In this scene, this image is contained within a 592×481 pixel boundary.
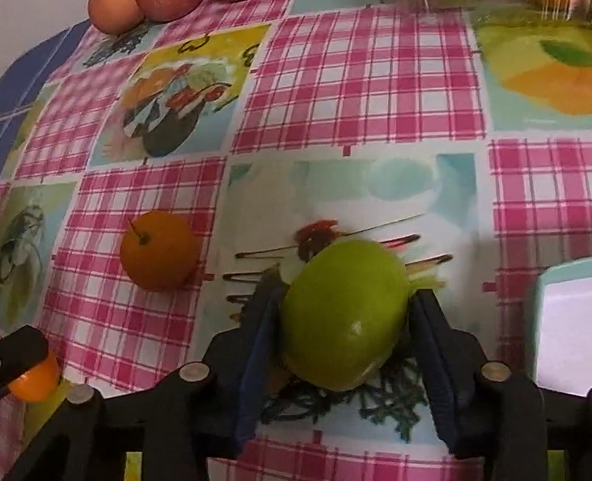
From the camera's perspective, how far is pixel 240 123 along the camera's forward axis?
7.74 inches

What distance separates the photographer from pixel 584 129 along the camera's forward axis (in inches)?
4.98

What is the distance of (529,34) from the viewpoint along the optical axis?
0.159m

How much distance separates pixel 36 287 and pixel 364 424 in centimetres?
21.3

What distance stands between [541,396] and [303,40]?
0.725 ft

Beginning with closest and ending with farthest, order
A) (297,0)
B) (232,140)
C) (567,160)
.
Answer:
(567,160), (232,140), (297,0)

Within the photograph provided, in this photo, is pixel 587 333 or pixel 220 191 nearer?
pixel 587 333

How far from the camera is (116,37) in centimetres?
32.6

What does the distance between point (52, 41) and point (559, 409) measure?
63.7 cm

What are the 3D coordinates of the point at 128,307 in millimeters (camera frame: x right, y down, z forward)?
(-84, 34, 179)

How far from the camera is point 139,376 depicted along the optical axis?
161 mm

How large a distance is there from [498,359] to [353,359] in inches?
2.13

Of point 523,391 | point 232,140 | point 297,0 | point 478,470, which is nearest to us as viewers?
point 523,391

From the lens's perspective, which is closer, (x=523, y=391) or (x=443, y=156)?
(x=523, y=391)

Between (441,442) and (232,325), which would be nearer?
(441,442)

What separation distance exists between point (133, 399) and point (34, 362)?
119 mm

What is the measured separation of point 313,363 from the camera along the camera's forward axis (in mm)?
110

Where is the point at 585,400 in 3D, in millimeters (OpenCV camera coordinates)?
(62, 38, 63)

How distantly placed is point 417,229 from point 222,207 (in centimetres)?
9.0

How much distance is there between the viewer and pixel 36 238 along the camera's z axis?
0.755 ft

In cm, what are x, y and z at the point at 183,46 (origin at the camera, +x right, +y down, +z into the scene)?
(-9.0, -14.4, 25.9)

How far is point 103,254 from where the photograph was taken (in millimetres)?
198

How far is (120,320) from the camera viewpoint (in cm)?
17.7
